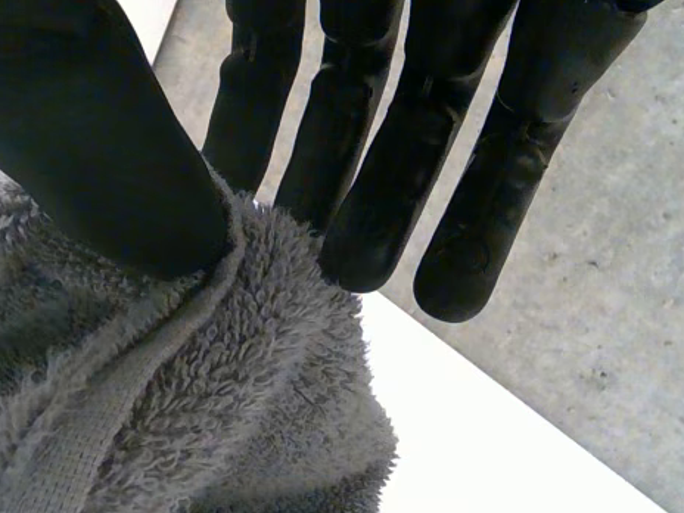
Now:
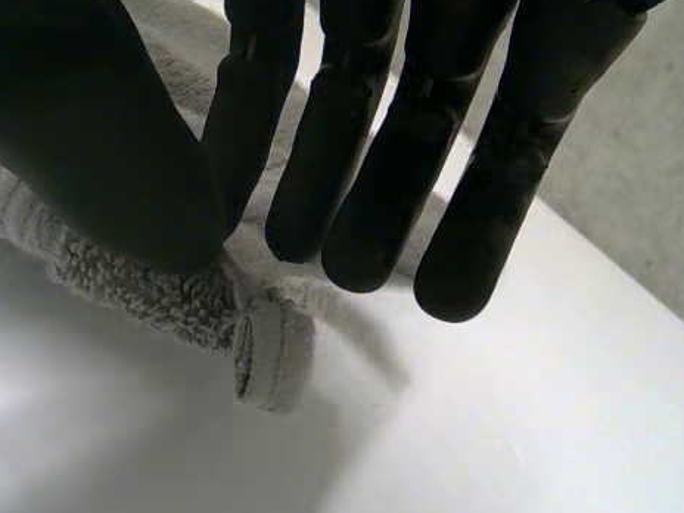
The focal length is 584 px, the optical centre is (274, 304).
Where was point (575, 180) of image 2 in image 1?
[652, 461]
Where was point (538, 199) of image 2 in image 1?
[621, 479]
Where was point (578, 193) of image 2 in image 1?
[656, 473]
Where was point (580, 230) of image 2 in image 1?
[664, 507]
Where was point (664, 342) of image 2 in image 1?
out of view
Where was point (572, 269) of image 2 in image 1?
out of view
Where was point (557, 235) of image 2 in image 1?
out of view
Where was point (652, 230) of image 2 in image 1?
out of view
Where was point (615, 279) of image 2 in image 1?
out of view
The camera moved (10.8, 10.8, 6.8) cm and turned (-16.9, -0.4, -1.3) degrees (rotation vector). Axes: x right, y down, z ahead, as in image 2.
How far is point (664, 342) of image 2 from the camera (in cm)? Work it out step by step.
Same point in image 1: out of view, so can't triangulate
Depth by eye ≈ 46.3 cm
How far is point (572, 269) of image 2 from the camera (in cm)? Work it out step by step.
Same point in image 1: out of view, so can't triangulate
Depth by eye ≈ 47.5 cm
